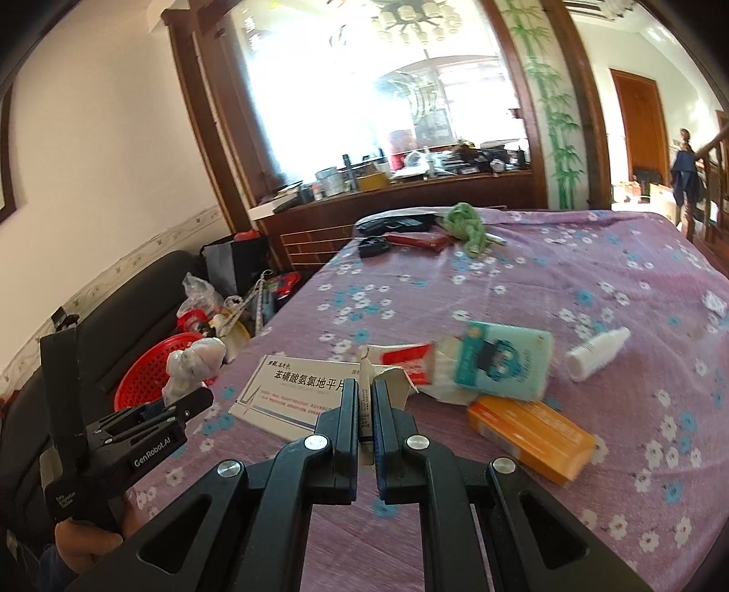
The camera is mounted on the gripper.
What depth does the camera see the point at [524, 329] at?
A) 50 mm
B) 194 mm
C) 98 mm
D) 25 mm
B
Let me check the distance from the point at [412, 551] to the point at [366, 535].
A) 12 mm
B) 36 mm
C) 21 mm
B
Does the point at [264, 271] appear deeper in the image than the point at [366, 535]?
A) Yes
B) No
A
For this image, determine the depth of the point at [328, 111].
A) 986 mm
B) 2151 mm
A
Is the point at [412, 551] less than 80 mm out from the lens?
A) No
B) Yes
A
Taking the point at [226, 386] as the closer one, how much farther is the point at [525, 113]?
A) 432 mm
B) 819 mm
C) 228 mm
D) 1554 mm
C
